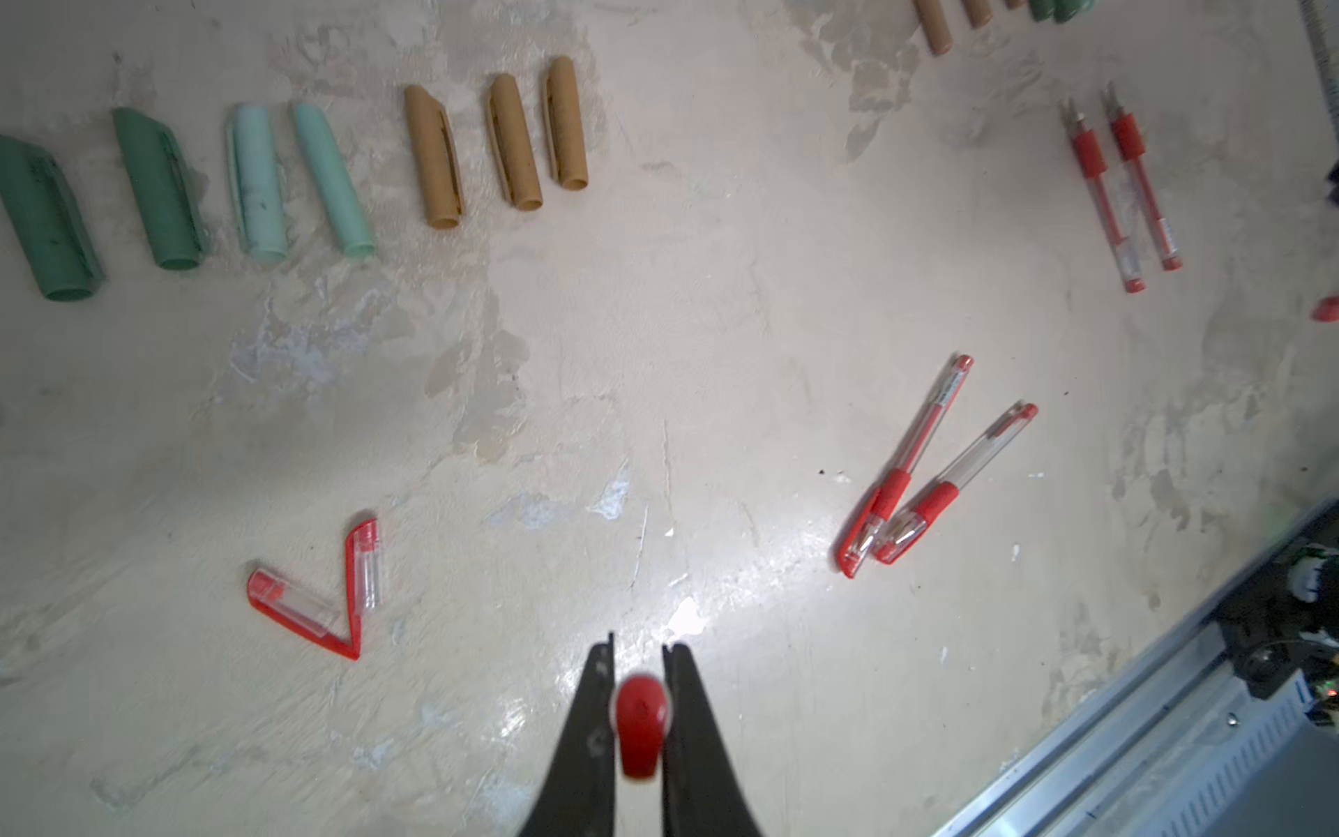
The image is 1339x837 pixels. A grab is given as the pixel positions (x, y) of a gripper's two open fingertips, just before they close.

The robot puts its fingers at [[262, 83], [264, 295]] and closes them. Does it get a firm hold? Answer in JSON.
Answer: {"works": true}

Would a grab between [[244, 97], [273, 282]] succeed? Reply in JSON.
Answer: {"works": true}

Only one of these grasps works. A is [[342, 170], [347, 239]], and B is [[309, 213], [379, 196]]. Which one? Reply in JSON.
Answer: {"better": "B", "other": "too_narrow"}

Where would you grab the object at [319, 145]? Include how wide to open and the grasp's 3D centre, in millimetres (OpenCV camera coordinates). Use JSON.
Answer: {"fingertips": [[303, 86], [377, 294]], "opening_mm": 90, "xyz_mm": [-132, -87, 205]}

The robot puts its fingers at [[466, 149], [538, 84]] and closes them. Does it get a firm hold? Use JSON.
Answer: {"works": false, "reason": "blocked"}

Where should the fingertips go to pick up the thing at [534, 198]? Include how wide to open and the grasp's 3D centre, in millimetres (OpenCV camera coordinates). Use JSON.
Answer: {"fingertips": [[485, 53], [541, 243]], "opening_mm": 89, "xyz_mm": [-63, -116, 227]}

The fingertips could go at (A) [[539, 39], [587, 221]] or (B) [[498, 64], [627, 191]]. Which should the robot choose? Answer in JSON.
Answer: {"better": "A", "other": "slips"}

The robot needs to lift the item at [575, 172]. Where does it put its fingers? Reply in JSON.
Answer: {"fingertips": [[549, 45], [580, 216]]}

